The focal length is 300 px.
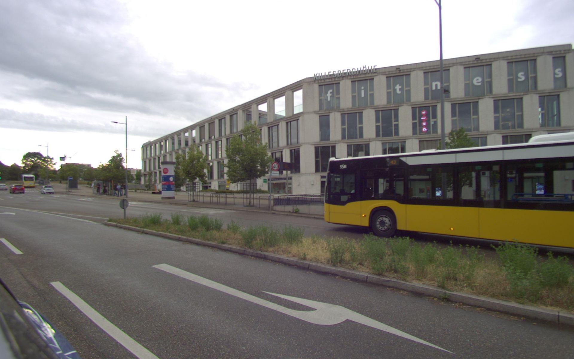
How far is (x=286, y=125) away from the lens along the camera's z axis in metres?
42.8

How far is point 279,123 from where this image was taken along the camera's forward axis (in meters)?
43.6

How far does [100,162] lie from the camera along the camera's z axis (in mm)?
42978

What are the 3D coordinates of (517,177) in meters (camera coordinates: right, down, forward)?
(6.68, -0.02, 8.50)

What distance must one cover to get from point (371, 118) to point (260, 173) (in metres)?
19.1

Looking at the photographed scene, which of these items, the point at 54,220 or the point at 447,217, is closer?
the point at 447,217

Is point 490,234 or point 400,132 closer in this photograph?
point 490,234

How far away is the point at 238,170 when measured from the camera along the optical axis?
22845 mm

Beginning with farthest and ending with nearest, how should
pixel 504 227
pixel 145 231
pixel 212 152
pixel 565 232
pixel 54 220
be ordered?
pixel 212 152, pixel 54 220, pixel 145 231, pixel 504 227, pixel 565 232

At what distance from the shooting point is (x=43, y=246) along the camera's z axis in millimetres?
7236

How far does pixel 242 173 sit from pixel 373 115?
68.8ft

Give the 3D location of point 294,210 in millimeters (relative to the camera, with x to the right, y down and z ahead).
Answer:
(713, 1954, 18637)

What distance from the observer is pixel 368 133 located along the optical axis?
121 ft

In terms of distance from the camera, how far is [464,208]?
8646mm

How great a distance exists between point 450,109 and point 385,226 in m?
30.0

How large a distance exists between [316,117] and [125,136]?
24732mm

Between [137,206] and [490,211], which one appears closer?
[490,211]

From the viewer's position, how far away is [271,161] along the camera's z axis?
2416 cm

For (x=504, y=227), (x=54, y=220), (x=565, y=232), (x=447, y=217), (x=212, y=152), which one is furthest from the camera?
(x=212, y=152)

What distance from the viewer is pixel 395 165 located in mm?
10189

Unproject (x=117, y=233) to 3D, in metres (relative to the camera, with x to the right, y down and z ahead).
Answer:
(-5.35, 1.73, 9.68)

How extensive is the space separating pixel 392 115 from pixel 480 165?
2981 centimetres

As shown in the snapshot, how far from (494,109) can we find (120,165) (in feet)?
159
